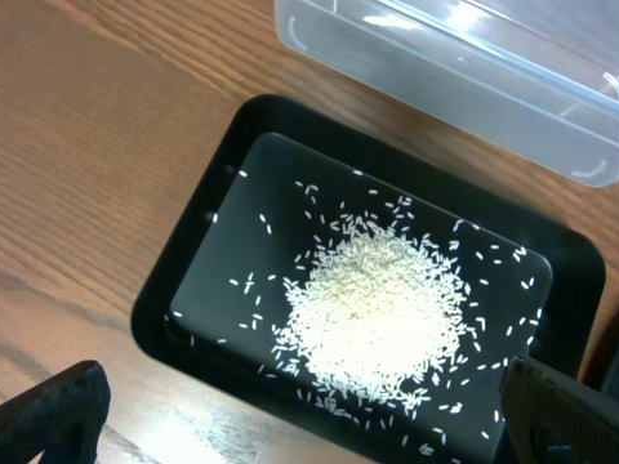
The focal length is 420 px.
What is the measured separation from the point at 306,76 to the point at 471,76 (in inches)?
5.03

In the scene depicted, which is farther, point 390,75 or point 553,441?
point 390,75

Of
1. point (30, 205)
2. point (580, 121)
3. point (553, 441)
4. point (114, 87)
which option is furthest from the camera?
point (114, 87)

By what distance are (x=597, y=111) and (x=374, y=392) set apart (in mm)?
224

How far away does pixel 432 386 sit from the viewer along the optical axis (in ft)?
0.959

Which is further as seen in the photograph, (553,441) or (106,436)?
(106,436)

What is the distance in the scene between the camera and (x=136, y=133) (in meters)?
0.312

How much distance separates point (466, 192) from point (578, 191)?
0.356 ft

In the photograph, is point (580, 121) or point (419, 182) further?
point (419, 182)

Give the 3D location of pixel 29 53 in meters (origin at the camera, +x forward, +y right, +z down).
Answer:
(0.318, -0.216, -0.138)

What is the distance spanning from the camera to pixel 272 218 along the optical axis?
306mm

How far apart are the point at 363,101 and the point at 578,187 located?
186mm

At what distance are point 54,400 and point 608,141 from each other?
31.9 centimetres

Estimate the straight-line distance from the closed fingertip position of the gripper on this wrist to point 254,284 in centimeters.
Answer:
20.4

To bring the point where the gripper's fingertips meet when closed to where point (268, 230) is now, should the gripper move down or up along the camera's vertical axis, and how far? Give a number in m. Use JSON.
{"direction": "up", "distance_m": 0.035}

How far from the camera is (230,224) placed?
30.3 centimetres

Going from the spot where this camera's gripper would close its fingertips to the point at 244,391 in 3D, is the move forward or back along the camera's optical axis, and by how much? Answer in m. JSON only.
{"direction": "forward", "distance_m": 0.180}

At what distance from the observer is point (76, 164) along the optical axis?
30.4cm

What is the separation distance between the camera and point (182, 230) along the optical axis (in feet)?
0.911

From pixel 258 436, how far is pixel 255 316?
0.079 m

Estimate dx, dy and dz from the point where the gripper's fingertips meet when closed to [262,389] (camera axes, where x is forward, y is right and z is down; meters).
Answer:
(0.186, -0.030, 0.073)

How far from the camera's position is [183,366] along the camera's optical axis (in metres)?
0.272

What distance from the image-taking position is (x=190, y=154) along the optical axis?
0.312 meters

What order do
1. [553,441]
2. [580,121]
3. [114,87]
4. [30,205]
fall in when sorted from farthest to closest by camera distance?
[114,87]
[30,205]
[580,121]
[553,441]

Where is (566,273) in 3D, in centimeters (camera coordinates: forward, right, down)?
(30.4, 18.7, 3.1)

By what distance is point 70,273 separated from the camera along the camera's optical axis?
0.948 ft

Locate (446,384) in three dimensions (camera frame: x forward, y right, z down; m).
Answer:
(0.293, 0.096, 0.107)
